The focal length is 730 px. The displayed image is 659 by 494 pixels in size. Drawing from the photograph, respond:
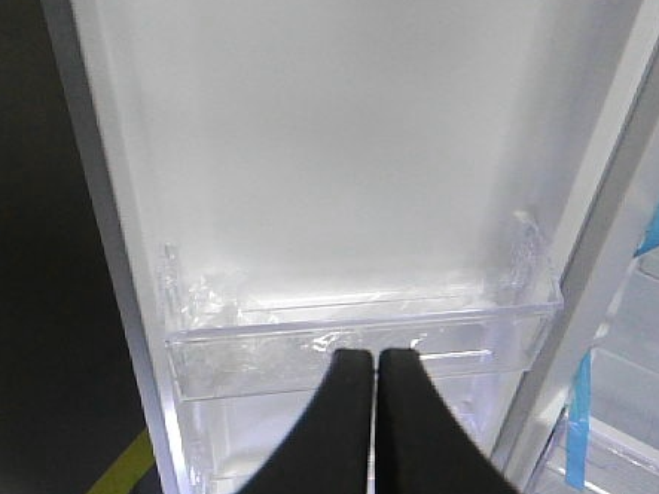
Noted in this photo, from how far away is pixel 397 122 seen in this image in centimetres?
44.8

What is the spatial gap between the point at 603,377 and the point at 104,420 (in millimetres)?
797

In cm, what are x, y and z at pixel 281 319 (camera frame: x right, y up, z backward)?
(-3.5, -5.2, -53.9)

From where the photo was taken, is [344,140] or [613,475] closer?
[344,140]

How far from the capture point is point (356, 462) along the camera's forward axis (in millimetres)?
84

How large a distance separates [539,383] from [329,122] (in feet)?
0.904

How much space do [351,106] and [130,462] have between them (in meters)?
0.923

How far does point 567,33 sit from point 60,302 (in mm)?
1197

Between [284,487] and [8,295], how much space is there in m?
1.456

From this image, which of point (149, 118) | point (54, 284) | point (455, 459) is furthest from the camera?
point (54, 284)

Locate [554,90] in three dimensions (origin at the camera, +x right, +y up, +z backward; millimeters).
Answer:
(136, 96, -439)

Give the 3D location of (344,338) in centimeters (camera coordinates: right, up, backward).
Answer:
(0.9, -5.9, -48.1)

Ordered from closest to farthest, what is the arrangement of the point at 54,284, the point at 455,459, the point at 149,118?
the point at 455,459
the point at 149,118
the point at 54,284

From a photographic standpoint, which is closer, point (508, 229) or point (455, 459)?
point (455, 459)

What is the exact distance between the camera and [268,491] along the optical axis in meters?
0.078

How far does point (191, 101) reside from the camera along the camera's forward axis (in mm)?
419

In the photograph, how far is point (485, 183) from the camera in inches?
19.44

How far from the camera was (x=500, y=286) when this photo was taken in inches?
21.41

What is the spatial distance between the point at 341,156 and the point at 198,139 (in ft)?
0.288

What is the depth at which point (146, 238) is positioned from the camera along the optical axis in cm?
45.1

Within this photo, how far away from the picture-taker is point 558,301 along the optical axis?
1.485 feet

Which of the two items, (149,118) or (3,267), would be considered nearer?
(149,118)

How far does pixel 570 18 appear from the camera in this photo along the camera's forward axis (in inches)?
15.97
